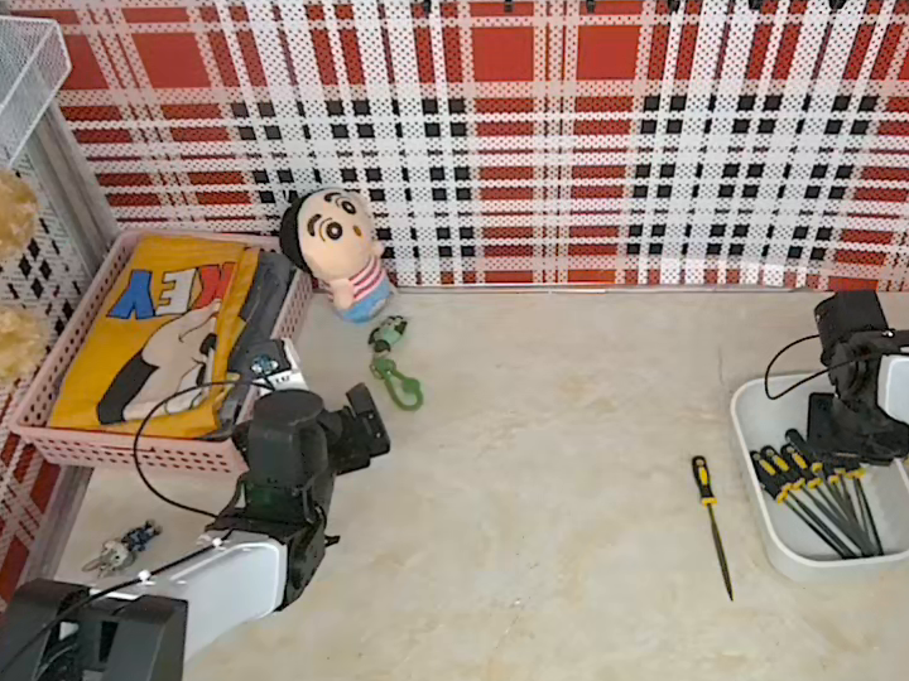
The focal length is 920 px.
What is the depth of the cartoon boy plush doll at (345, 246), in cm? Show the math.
Edge pixels: (295, 196), (395, 296)
Physical span ≈ 17.4 cm
Span in pixels = √((395 − 295)² + (296 − 196)²) = 141 px
Distance from the camera = focal length × physical span / span in pixels = 920 × 17.4 / 141 = 113.5 cm
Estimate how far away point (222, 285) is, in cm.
112.1
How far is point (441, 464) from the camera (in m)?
1.06
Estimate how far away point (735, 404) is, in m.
1.05
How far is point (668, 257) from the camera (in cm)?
127.4
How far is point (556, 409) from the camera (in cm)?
113.0
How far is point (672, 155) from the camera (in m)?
1.14
